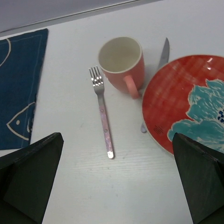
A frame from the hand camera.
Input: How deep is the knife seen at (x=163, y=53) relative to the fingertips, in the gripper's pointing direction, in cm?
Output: I'd say 29.3cm.
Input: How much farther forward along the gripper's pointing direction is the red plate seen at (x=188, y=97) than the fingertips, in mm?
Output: About 172mm.
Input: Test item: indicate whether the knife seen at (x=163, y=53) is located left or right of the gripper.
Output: Pretty sure it's right.
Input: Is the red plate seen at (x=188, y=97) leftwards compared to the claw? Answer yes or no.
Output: No
